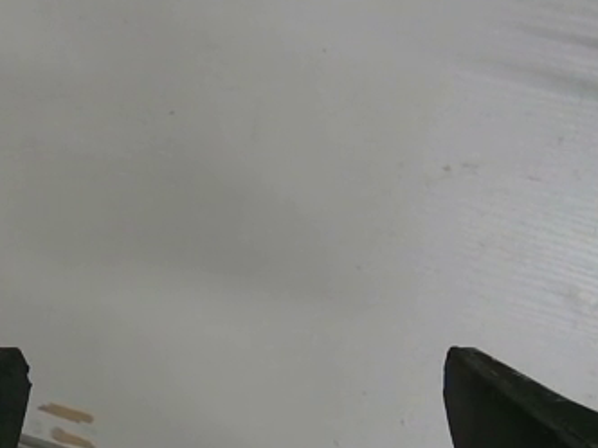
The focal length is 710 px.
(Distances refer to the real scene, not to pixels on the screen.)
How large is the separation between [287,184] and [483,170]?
7.6cm

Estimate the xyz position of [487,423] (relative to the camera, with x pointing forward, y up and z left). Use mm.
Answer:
(126, -36, -34)

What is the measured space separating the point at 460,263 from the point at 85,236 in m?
0.167

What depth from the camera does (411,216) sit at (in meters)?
0.285

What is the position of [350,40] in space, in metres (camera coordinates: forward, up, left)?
(0.262, 0.066, -0.018)

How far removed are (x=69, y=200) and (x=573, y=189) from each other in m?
0.210

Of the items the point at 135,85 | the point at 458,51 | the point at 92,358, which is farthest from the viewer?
the point at 92,358

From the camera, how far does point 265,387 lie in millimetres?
334

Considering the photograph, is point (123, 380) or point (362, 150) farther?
point (123, 380)

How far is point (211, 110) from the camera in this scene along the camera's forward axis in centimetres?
28.4

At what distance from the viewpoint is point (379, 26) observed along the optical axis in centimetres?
25.8

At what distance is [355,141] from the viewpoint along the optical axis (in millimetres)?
277

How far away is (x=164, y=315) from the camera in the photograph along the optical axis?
1.081 feet

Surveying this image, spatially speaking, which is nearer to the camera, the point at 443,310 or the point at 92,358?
the point at 443,310

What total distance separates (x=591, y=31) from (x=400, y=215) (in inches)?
3.62

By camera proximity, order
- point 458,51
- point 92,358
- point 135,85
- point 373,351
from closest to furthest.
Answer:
point 458,51, point 135,85, point 373,351, point 92,358

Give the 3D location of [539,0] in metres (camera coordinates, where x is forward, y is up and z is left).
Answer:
(0.245, 0.074, -0.079)

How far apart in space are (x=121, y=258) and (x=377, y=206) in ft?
0.396

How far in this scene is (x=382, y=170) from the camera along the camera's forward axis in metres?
0.279

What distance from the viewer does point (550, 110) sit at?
25.8 centimetres

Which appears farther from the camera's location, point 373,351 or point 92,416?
point 92,416

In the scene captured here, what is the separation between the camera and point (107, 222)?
0.315 meters

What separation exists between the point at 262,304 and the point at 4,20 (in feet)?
0.526
